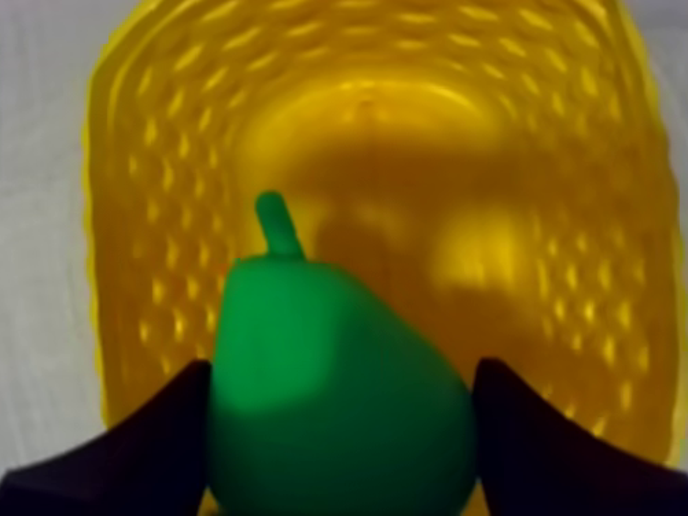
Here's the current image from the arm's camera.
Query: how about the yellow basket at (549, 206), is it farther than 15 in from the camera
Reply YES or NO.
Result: NO.
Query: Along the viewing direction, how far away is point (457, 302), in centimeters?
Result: Approx. 23.6 cm.
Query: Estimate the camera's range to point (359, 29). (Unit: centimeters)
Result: Approx. 20.5 cm.
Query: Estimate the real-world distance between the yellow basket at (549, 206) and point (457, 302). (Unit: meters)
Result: Approx. 0.060 m.
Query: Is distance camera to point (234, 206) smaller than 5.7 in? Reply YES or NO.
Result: NO.
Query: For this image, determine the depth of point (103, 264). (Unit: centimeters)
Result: Approx. 14.3 cm.
